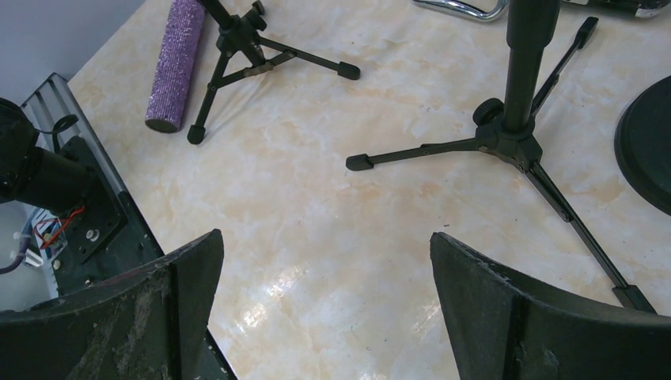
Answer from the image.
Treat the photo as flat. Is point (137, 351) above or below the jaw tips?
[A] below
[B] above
[A] below
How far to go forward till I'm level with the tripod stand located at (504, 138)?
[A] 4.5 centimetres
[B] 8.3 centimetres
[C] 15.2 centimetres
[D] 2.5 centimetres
[B] 8.3 centimetres
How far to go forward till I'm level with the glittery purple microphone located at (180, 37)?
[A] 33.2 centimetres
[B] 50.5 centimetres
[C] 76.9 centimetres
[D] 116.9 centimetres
[A] 33.2 centimetres
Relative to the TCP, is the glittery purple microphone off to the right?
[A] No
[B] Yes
[A] No
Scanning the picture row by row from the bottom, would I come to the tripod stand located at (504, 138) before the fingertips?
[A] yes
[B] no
[B] no
